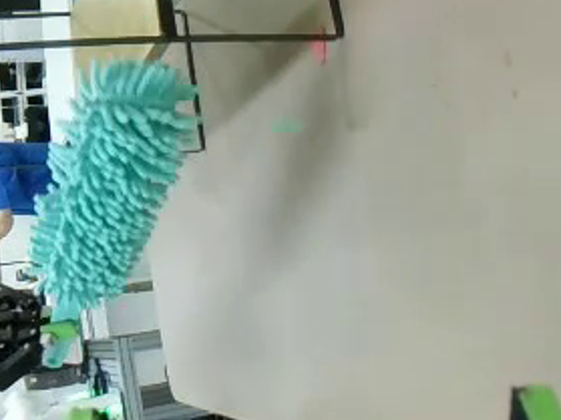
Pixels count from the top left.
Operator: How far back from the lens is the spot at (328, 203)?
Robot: 664 mm
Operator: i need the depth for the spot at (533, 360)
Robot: 434 mm
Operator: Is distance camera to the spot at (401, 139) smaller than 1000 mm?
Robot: yes
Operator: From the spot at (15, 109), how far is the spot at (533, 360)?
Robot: 5172 mm
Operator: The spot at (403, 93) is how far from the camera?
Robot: 537 mm
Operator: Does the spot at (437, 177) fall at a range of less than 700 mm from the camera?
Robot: yes
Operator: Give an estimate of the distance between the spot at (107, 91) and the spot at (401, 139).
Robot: 230 mm
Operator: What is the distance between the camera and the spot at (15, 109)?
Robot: 5072 mm
